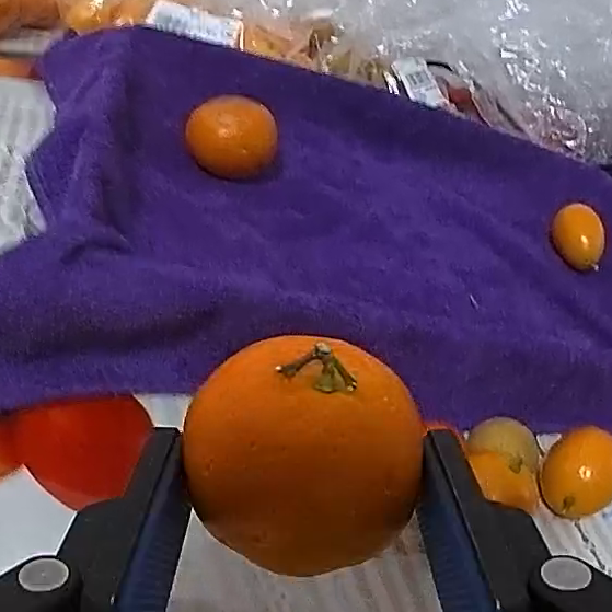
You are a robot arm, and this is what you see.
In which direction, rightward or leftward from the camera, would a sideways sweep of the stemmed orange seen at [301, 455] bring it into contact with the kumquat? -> Rightward.
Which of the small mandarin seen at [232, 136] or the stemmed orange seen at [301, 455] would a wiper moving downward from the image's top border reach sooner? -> The small mandarin.
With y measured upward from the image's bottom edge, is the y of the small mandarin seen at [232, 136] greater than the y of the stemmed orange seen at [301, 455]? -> Yes.
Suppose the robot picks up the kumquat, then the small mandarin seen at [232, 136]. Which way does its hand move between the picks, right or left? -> Left.
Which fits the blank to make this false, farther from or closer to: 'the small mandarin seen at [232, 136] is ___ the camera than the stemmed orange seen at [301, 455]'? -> Closer to.
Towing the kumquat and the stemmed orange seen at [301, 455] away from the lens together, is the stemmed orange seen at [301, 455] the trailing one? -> Yes.
